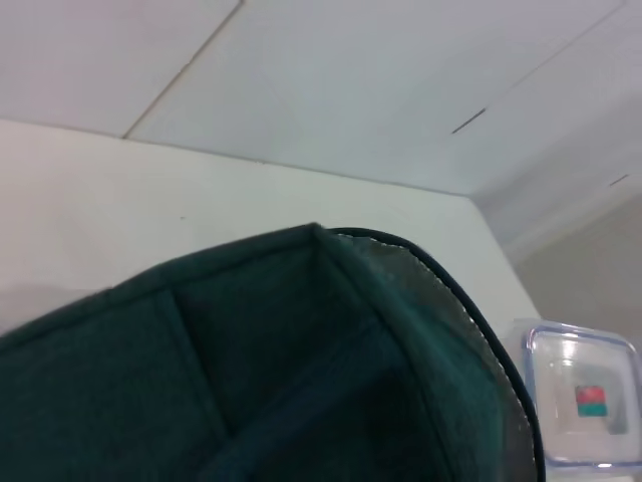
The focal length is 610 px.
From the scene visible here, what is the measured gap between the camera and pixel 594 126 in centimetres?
86.4

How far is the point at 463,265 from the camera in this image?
31.91 inches

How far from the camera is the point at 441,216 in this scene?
2.791 ft

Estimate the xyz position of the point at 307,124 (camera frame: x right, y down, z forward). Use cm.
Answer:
(-0.6, -10.6, 54.0)

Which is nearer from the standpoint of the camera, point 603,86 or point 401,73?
point 401,73

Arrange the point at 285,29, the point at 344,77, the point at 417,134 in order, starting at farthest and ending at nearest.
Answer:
1. the point at 417,134
2. the point at 344,77
3. the point at 285,29

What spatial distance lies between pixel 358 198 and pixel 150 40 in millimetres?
359

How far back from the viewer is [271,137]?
21.15 inches

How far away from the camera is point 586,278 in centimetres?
157.5

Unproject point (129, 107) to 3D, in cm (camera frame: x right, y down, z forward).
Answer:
(-12.6, -9.3, 42.0)

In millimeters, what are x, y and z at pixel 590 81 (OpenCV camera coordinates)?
(318, -188, 713)

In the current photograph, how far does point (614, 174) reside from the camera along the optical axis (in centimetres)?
117.2

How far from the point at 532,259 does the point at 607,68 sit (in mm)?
1003

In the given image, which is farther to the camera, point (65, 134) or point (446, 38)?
point (446, 38)

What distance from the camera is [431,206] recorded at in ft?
2.75

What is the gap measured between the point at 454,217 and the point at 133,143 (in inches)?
21.52

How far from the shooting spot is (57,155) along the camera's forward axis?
0.40 metres

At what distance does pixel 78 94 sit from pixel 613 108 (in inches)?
27.93

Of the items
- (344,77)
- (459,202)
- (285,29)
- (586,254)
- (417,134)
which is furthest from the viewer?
(586,254)

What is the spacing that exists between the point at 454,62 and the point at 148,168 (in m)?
0.28

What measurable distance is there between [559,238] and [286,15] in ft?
4.36

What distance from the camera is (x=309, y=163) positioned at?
617 mm
